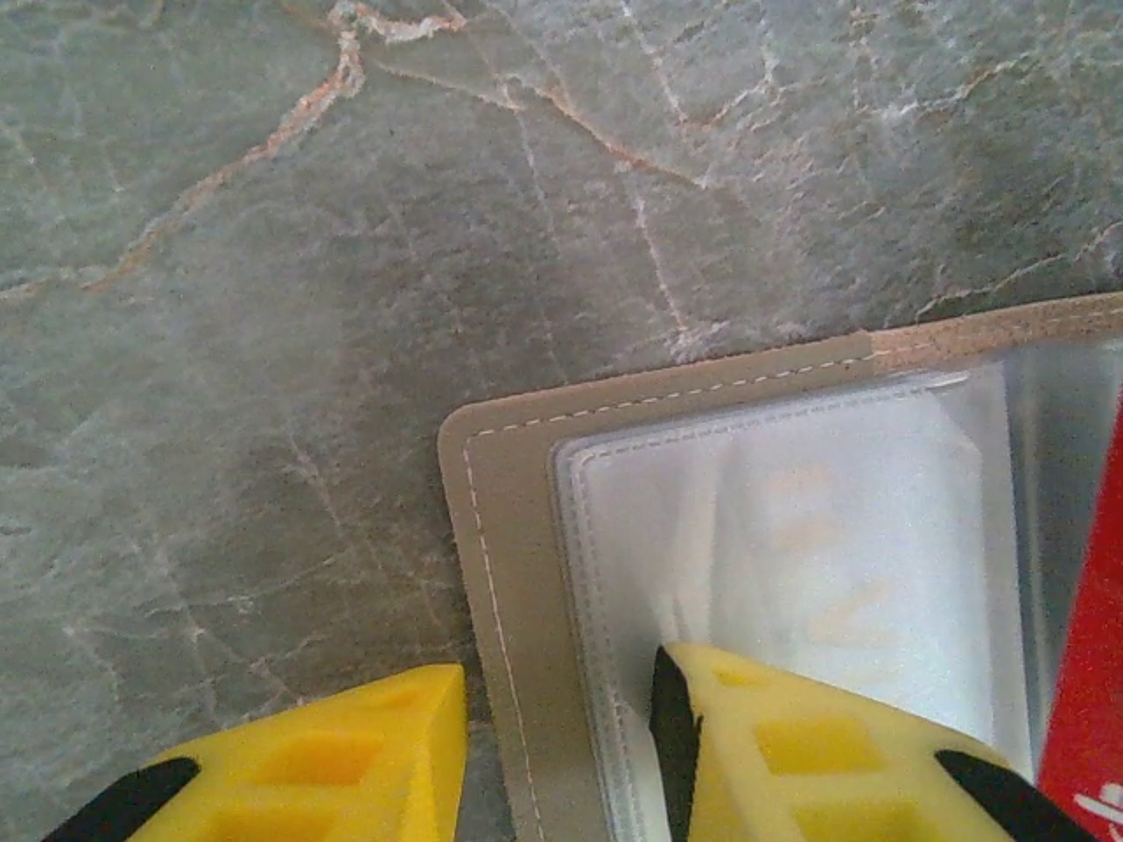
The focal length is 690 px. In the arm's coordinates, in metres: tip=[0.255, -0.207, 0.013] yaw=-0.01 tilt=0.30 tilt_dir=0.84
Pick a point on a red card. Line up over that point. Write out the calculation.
Red card: pixel (1081, 763)
Going straight down, the gripper lands at: (555, 660)
Error right in the image ≈ 0.060 m
Error up in the image ≈ -0.006 m
Image right, in the arm's axes = (cos(yaw), sin(yaw)) = (cos(-0.01), sin(-0.01)) = (1.000, -0.010)
Image up, in the arm's axes = (-sin(yaw), cos(yaw)) = (0.010, 1.000)
Move = error right × image right + error up × image up = 0.060 × (1.000, -0.010) + (-0.006) × (0.010, 1.000) = (0.060, -0.007) m
New position = tip + move = (0.255, -0.207) + (0.060, -0.007) = (0.315, -0.214) m
Distance to move = √(0.060² + (-0.007)²) = 0.060 m
Lined up already (within 0.02 m)? 0.060 ≥ 0.02, so no
